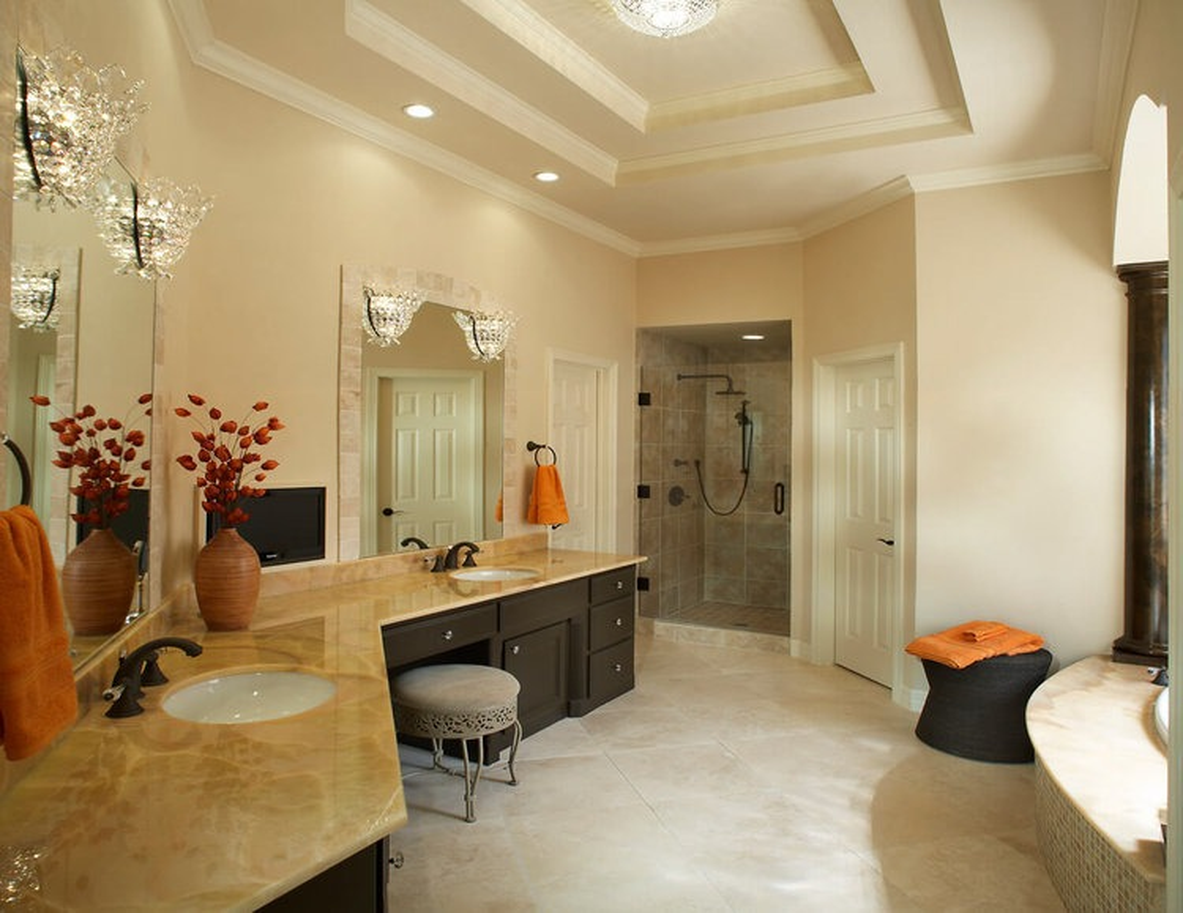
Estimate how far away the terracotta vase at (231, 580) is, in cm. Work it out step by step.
Opposite edges: (227, 528), (227, 631)
Actual size ≈ 31.9 cm
Size in the image = 631 - 528 = 103 px
Focal length ≈ 770 px
Distance = focal length * actual size / size in the image = 770 * 31.9 / 103 = 238.5 cm
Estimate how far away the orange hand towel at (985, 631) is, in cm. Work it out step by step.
Opposite edges: (962, 637), (1007, 625)
Actual size ≈ 21.4 cm
Size in the image = sqrt((1007 - 962)^2 + (637 - 625)^2) = 47 px
Distance = focal length * actual size / size in the image = 770 * 21.4 / 47 = 350.6 cm
